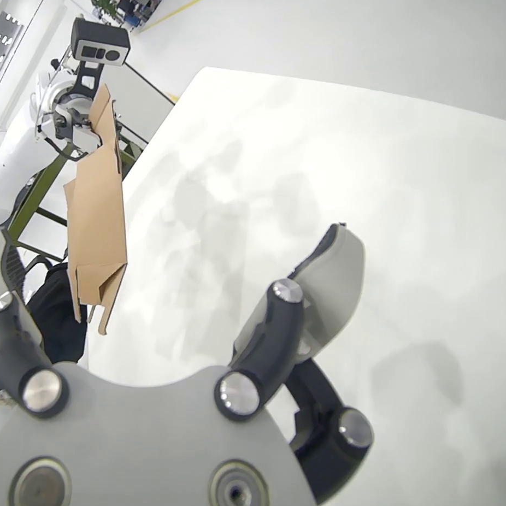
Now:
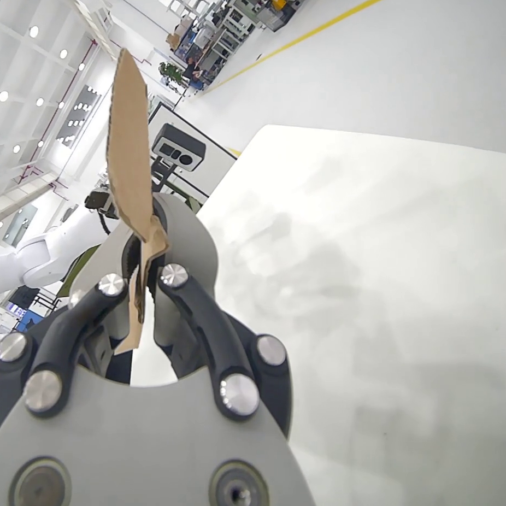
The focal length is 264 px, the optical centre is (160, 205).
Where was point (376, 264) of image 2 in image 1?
[288, 183]
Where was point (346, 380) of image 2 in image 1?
[264, 269]
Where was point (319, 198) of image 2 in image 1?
[249, 134]
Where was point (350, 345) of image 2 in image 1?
[268, 245]
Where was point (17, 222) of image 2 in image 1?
out of view
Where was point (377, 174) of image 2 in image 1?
[295, 112]
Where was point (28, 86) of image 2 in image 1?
out of view
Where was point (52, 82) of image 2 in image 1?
out of view
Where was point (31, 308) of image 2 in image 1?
out of view
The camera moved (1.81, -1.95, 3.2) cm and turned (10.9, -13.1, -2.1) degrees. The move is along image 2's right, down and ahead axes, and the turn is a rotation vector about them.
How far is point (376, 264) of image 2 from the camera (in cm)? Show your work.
Same point in image 1: (288, 183)
Lens distortion: too large to triangulate
Depth ≈ 23.5 cm
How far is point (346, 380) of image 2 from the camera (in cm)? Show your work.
Same point in image 1: (264, 269)
Lens distortion: too large to triangulate
Depth ≈ 20.4 cm
